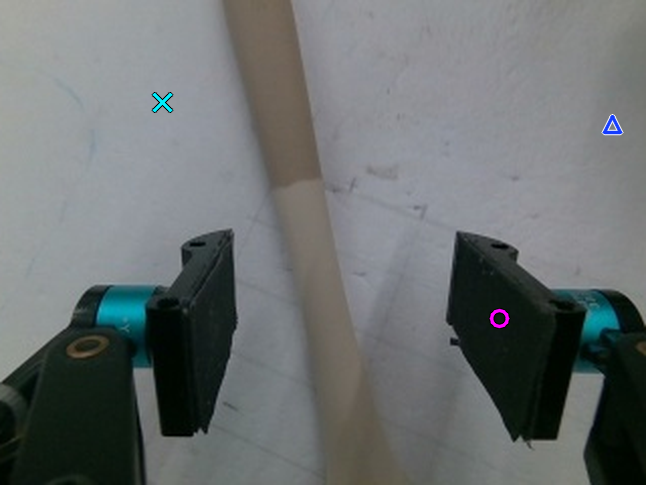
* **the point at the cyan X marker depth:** 15 cm
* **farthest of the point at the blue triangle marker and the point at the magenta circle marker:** The point at the blue triangle marker
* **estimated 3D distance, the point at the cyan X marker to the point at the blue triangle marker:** 15 cm
